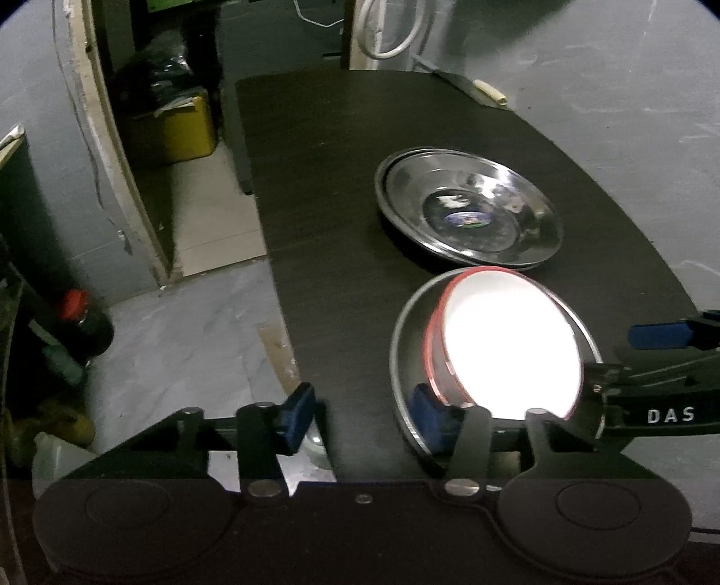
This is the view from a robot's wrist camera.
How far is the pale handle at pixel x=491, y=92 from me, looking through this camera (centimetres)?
52 centimetres.
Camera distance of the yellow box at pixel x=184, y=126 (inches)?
53 inches.
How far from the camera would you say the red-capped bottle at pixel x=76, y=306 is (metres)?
0.78 metres.
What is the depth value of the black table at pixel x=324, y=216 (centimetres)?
28 centimetres.
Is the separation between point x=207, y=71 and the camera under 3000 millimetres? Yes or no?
Yes.
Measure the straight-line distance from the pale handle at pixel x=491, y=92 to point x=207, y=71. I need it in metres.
1.48 metres.
